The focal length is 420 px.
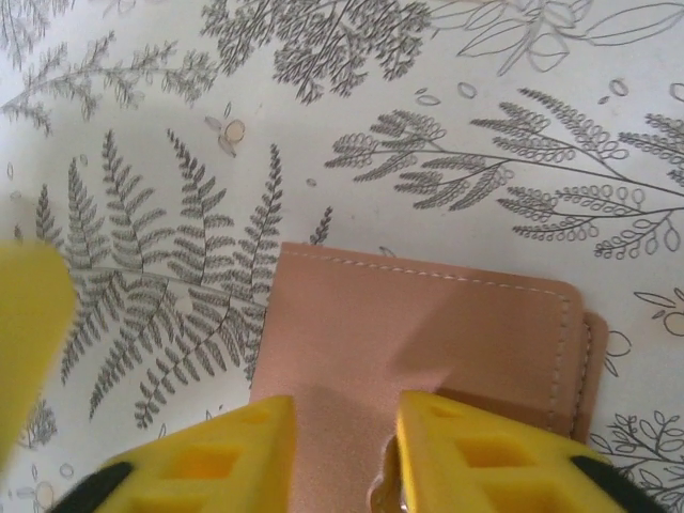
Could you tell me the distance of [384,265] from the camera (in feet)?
0.352

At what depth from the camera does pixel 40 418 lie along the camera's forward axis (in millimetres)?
152

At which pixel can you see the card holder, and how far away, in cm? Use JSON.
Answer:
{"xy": [428, 342], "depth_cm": 9.7}

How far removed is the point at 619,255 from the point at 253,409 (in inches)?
3.40

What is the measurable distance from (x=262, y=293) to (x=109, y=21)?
12.8 centimetres

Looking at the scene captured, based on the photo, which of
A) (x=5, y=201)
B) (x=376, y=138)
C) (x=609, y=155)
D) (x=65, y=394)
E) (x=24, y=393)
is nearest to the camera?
(x=24, y=393)

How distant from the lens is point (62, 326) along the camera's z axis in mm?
77

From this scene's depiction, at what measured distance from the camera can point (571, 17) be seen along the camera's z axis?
10.2 cm

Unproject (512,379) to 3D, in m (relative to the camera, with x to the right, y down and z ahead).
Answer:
(0.037, 0.027, 0.091)

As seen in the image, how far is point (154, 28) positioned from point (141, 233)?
0.076m

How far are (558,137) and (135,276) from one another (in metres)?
0.136

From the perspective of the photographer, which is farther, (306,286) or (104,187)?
(104,187)

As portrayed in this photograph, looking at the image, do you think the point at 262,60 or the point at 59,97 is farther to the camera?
the point at 59,97

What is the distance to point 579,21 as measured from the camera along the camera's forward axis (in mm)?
102

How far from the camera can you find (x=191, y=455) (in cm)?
7.1

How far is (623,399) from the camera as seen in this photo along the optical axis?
9.0 cm

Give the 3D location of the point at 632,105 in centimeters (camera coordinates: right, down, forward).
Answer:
(6.7, -3.5, 9.6)

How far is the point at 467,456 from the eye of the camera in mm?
72
